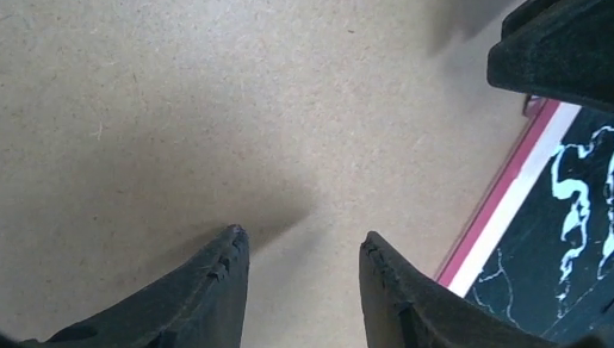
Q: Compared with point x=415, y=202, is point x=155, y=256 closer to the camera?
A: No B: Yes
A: B
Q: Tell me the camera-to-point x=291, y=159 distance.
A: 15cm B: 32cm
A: A
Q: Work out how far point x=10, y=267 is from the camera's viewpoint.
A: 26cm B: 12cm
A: B
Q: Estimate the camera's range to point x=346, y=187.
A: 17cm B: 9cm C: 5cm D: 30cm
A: A
